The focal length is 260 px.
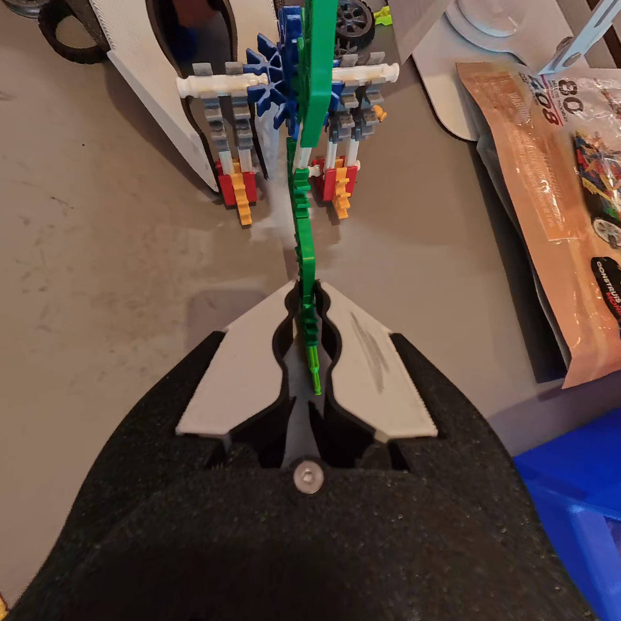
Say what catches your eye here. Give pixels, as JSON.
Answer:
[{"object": "green connector chain", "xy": [304, 215]}]

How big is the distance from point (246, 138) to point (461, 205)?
15.9cm

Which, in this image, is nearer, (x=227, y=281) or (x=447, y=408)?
(x=447, y=408)

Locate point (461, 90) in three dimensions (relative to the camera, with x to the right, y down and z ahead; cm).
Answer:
(12.0, -17.6, 20.7)

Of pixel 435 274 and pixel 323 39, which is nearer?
pixel 323 39

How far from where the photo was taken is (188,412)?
6.8 cm

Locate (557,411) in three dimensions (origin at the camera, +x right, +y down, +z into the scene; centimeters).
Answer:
(16.6, 6.8, 17.5)

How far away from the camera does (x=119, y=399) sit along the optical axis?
0.455ft

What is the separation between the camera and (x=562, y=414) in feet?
0.58

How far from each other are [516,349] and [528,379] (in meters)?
0.02

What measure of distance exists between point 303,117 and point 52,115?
178mm

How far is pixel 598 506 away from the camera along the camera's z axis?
10.5cm

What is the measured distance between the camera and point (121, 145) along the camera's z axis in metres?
0.16

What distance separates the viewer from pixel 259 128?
0.437ft

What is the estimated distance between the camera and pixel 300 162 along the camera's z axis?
0.381ft

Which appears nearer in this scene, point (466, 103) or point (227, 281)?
point (227, 281)

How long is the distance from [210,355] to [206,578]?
0.06 metres

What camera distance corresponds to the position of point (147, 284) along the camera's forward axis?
0.15 m
